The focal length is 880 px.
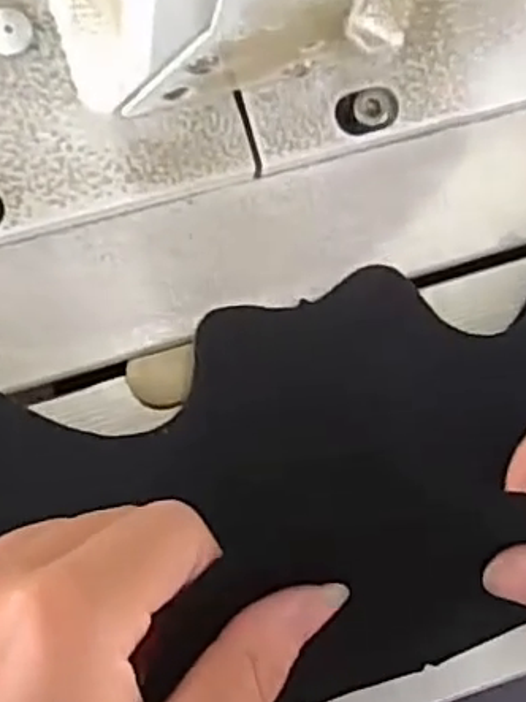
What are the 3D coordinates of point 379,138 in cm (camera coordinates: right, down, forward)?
(3.3, -5.9, 25.9)

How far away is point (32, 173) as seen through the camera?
0.242 metres

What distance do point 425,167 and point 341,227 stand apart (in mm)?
31

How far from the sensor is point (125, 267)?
25.2 cm

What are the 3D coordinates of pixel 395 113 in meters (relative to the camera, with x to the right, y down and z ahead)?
(0.037, -0.066, 0.259)

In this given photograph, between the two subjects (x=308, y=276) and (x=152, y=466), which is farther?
(x=308, y=276)

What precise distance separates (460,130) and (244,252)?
74 millimetres

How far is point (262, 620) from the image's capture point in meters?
0.193

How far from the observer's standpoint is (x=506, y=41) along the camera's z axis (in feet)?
0.876

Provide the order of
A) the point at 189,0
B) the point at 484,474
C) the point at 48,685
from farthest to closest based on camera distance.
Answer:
the point at 484,474 > the point at 189,0 > the point at 48,685

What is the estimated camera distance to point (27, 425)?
0.758 ft

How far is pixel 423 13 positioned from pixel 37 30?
0.107m

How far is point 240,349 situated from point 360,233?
5.3 centimetres

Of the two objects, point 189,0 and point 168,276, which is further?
point 168,276

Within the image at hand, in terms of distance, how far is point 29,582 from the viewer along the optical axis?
0.163 m

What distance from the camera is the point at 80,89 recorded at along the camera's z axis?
246 millimetres

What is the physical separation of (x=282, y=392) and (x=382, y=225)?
0.062 metres

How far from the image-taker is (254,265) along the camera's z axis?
25.7 cm

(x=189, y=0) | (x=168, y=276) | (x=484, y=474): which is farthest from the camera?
(x=168, y=276)

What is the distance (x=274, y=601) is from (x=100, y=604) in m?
0.050

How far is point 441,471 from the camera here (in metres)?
0.229

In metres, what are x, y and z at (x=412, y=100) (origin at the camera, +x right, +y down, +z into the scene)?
(0.042, -0.070, 0.260)

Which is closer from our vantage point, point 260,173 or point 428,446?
point 428,446
